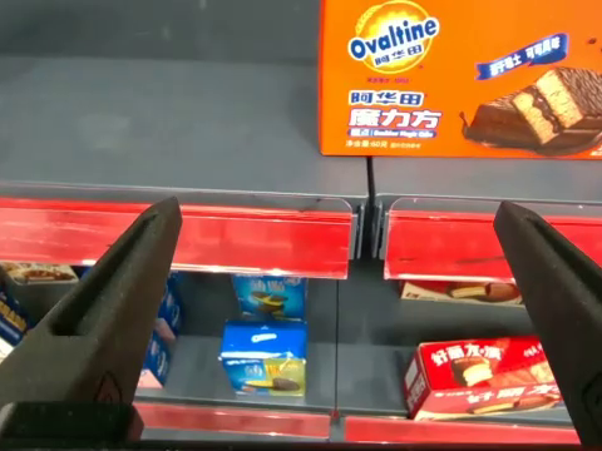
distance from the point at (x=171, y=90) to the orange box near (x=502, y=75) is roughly 21.8 centimeters
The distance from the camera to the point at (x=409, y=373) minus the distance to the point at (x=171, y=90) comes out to 21.6 centimeters.
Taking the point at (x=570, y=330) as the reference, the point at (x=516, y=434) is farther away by 43.5 centimeters.
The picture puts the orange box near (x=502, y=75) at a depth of 20.2 centimeters.
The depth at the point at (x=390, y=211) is 22.1 centimeters.
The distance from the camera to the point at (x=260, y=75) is 30.7 centimeters.
